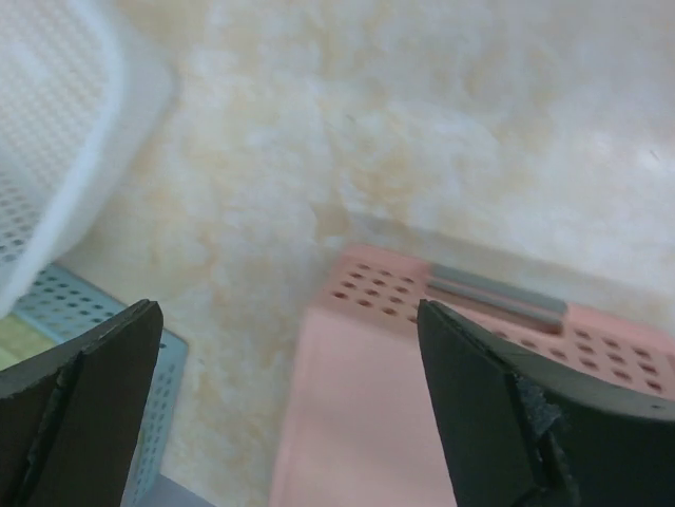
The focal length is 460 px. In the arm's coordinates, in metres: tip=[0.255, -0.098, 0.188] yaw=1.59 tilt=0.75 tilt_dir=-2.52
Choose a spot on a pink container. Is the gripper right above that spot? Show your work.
Pink container: at (360, 453)
Where the gripper would land: (411, 219)
Error right in the picture ≈ -0.002 m
Error up in the picture ≈ -0.126 m
Picture right, in the arm's axes = (cos(yaw), sin(yaw)) = (cos(1.59), sin(1.59)) = (-0.019, 1.000)
Picture up, in the arm's axes = (-sin(yaw), cos(yaw)) = (-1.000, -0.019)
Move = error right × picture right + error up × picture up = -0.002 × (-0.019, 1.000) + (-0.126) × (-1.000, -0.019) = (0.126, 0.000) m
Target = tip + move = (0.255, -0.098) + (0.126, 0.000) = (0.381, -0.098) m
Length of the move = √(0.126² + 0.000²) = 0.126 m
Lined up (within 0.02 m)? 0.126 ≥ 0.02, so no
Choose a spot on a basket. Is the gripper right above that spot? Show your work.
Basket: at (2, 95)
Where the gripper would land: (411, 219)
Error right in the picture ≈ -0.385 m
Error up in the picture ≈ 0.086 m
Picture right, in the arm's axes = (cos(yaw), sin(yaw)) = (cos(1.59), sin(1.59)) = (-0.019, 1.000)
Picture up, in the arm's axes = (-sin(yaw), cos(yaw)) = (-1.000, -0.019)
Move = error right × picture right + error up × picture up = -0.385 × (-0.019, 1.000) + 0.086 × (-1.000, -0.019) = (-0.079, -0.387) m
Target = tip + move = (0.255, -0.098) + (-0.079, -0.387) = (0.176, -0.485) m
Length of the move = √((-0.079)² + (-0.387)²) = 0.395 m
Lined up (within 0.02 m)? 0.395 ≥ 0.02, so no
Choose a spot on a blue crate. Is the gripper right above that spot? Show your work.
Blue crate: at (64, 306)
Where the gripper would land: (411, 219)
Error right in the picture ≈ -0.282 m
Error up in the picture ≈ -0.095 m
Picture right, in the arm's axes = (cos(yaw), sin(yaw)) = (cos(1.59), sin(1.59)) = (-0.019, 1.000)
Picture up, in the arm's axes = (-sin(yaw), cos(yaw)) = (-1.000, -0.019)
Move = error right × picture right + error up × picture up = -0.282 × (-0.019, 1.000) + (-0.095) × (-1.000, -0.019) = (0.100, -0.280) m
Target = tip + move = (0.255, -0.098) + (0.100, -0.280) = (0.355, -0.378) m
Length of the move = √(0.100² + (-0.280)²) = 0.297 m
Lined up (within 0.02 m)? 0.297 ≥ 0.02, so no
